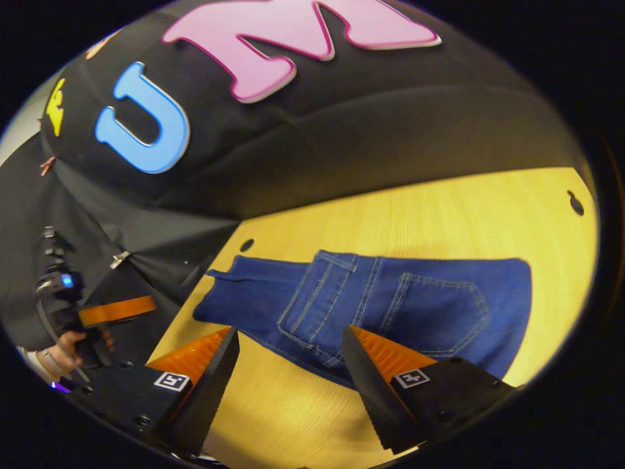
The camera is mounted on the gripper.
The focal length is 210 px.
**Question:** Camera distance of the point at column 430, row 139? Give it in mm.
**Answer:** 271mm

**Question:** How far into the scene is the jeans near column 381, row 306, counting from the camera? Give it in mm.
**Answer:** 248mm

